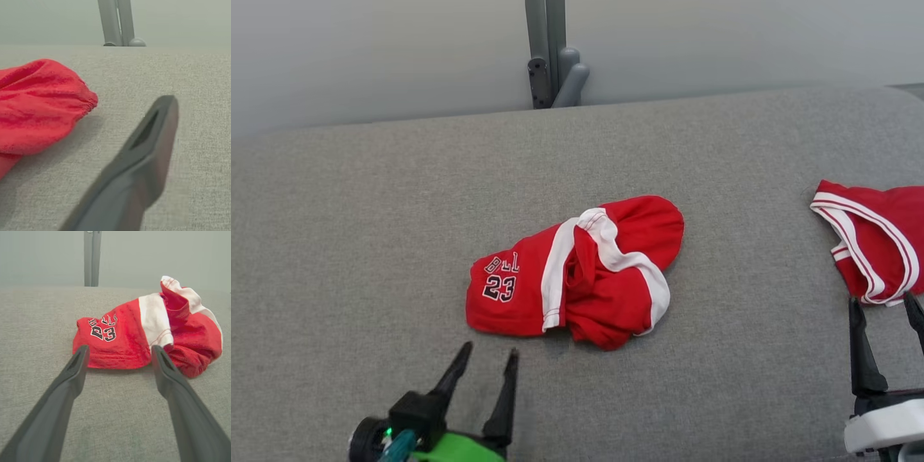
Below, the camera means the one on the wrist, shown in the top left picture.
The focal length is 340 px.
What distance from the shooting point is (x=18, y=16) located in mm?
888

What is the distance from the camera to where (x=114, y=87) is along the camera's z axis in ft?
1.308

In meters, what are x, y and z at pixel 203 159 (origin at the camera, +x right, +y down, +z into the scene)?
(0.071, 0.038, 0.283)

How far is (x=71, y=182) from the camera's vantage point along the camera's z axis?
0.950ft

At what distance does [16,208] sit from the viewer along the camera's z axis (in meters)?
0.280

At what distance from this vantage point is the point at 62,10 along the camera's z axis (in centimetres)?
85.1

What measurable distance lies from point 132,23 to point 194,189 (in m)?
0.639

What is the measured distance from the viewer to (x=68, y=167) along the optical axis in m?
0.304

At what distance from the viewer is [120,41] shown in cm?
86.6

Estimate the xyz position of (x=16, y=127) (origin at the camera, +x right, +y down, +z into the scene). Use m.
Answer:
(-0.073, 0.008, 0.299)

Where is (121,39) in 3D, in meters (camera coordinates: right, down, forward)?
(0.012, -0.188, 0.868)

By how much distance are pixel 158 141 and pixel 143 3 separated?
0.758m

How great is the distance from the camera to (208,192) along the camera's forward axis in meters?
0.256

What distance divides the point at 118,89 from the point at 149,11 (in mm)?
474

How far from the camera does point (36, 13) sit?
0.870 metres
